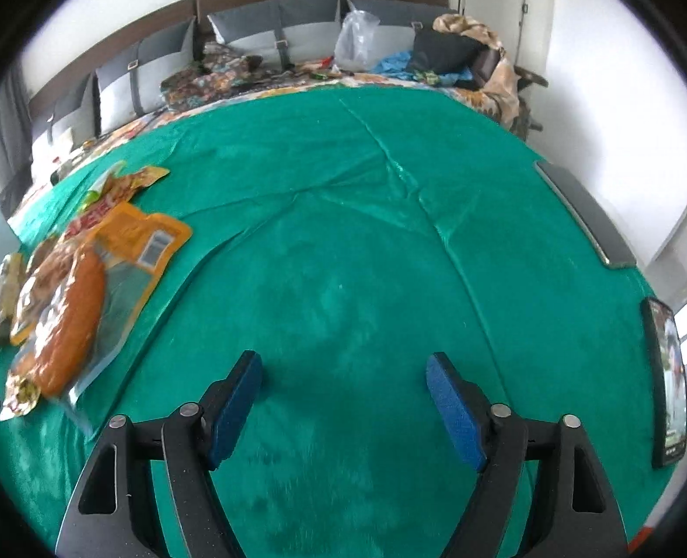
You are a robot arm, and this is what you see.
- Along the viewing direction, how far away is the surface at (x=270, y=75)?
a. 35.4 centimeters b. 69.9 centimeters
- b.
- What's the depth to the surface at (x=421, y=112)?
a. 20.1 centimeters b. 33.0 centimeters
- b.
- How far apart are the surface at (x=421, y=112) and the surface at (x=474, y=175) in real space, point to point?
a. 18.2 centimeters b. 65.8 centimeters c. 34.6 centimeters
- a.
- Depth estimate for the surface at (x=204, y=389), please.
a. 5.3 centimeters b. 11.1 centimeters c. 23.2 centimeters
- b.
